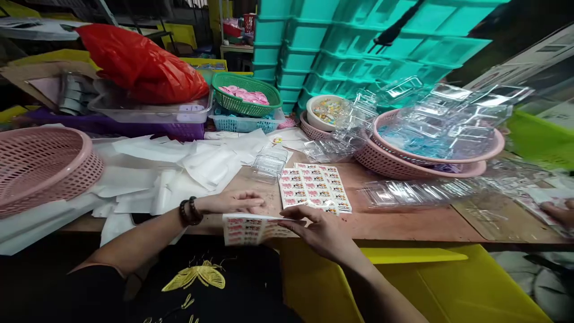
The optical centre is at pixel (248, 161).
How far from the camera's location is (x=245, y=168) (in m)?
0.483

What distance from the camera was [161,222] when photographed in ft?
0.858

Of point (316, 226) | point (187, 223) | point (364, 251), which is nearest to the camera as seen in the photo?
point (316, 226)

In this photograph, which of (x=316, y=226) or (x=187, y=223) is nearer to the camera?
(x=316, y=226)

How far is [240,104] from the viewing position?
47.4 centimetres

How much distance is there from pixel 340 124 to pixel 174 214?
59.4 centimetres

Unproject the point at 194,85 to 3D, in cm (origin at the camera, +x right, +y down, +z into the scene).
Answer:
(-17.1, -31.9, 45.1)

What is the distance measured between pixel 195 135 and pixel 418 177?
755 mm

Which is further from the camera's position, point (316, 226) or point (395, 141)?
point (395, 141)

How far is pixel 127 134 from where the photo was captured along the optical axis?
0.452 meters

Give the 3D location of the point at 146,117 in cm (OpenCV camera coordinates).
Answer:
(-28.9, -16.7, 40.4)

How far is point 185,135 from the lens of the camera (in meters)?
0.508

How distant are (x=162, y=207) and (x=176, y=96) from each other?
418mm

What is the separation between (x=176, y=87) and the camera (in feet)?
1.340

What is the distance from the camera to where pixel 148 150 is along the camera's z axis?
1.168ft

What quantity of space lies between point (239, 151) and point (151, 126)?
0.987 feet

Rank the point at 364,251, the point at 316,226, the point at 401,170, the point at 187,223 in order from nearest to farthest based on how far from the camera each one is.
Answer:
the point at 316,226, the point at 187,223, the point at 364,251, the point at 401,170

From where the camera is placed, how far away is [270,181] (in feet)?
1.528

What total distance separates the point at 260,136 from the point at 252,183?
249mm

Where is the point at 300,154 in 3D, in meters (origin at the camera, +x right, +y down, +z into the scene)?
(0.208, -0.037, 0.562)

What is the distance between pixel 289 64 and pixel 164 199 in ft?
2.450

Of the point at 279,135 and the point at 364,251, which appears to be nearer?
the point at 364,251

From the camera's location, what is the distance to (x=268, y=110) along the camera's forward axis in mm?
524
